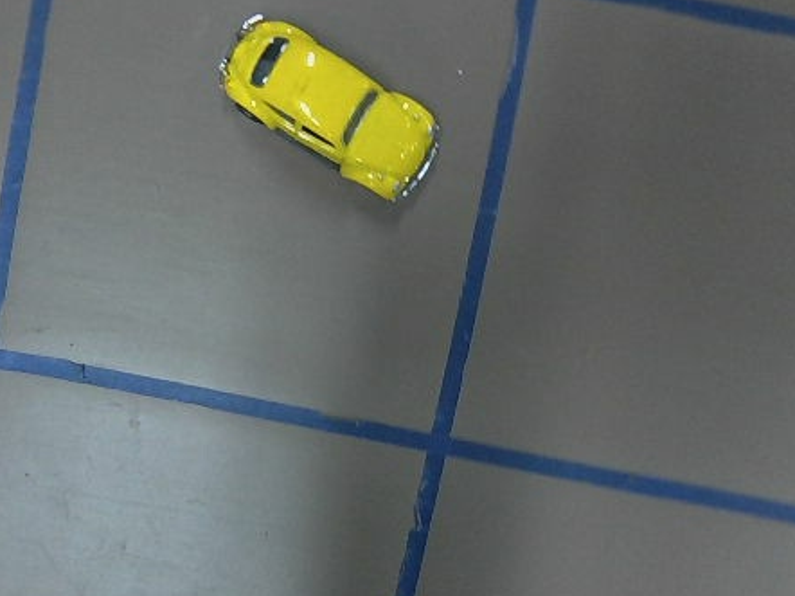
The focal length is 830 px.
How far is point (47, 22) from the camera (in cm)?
42.0
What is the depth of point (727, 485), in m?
0.436
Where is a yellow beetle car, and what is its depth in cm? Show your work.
Pixel: (286, 81)
Opposite edges: (232, 46), (427, 168)
Span in pixels = √((427 - 232)² + (168 - 46)²) = 230 px
Physical span ≈ 11.3 cm
Distance = focal length × physical span / span in pixels = 830 × 11.3 / 230 = 40.8 cm
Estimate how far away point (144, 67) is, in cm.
42.2
